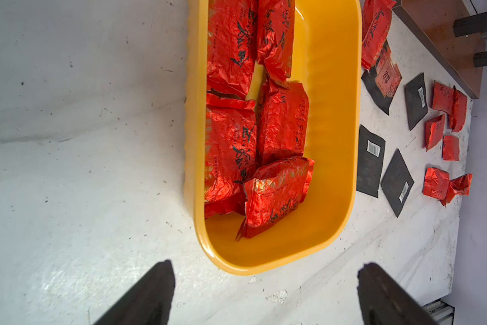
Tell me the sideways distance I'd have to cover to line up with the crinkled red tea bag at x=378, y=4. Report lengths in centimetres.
Right 14.0cm
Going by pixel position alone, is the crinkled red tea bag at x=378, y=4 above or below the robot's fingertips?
Above
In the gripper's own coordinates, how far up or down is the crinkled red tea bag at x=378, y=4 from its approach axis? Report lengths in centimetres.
Up 9.5cm
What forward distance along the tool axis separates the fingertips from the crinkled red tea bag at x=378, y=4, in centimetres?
About 28.6cm
